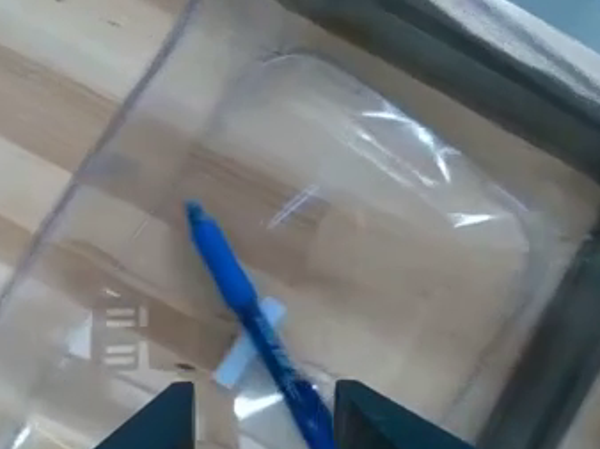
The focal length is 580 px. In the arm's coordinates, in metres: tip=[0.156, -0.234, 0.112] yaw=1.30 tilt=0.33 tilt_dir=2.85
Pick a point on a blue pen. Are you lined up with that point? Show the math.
Blue pen: at (263, 336)
Spot straight below the gripper: (240, 342)
Gap right in the picture ~ 0.008 m
Gap up in the picture ~ 0.003 m
Picture right, in the arm's axes = (cos(yaw), sin(yaw)) = (cos(1.30), sin(1.30)) = (0.267, 0.964)
Picture up, in the arm's axes = (-sin(yaw), cos(yaw)) = (-0.964, 0.267)
Move = gap right * picture right + gap up * picture up = 0.008 * (0.267, 0.964) + 0.003 * (-0.964, 0.267) = (-0.001, 0.009) m
Target = tip + move = (0.156, -0.234) + (-0.001, 0.009) = (0.155, -0.225) m
Distance to move = sqrt((-0.001)**2 + 0.009**2) = 0.009 m
Lined up (within 0.02 m)? 0.009 < 0.02, so yes
